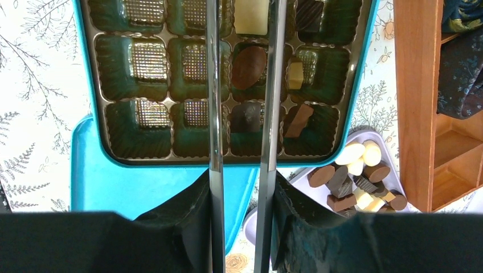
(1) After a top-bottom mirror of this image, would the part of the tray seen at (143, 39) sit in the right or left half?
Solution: left
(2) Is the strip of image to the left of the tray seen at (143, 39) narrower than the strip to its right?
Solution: yes
